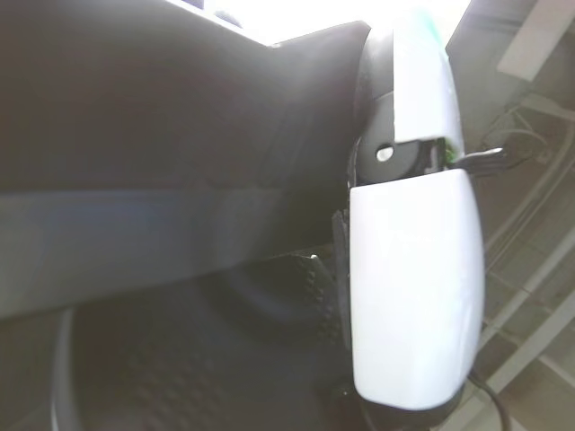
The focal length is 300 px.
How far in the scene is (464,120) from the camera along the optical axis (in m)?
1.961

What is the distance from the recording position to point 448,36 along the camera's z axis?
593 millimetres
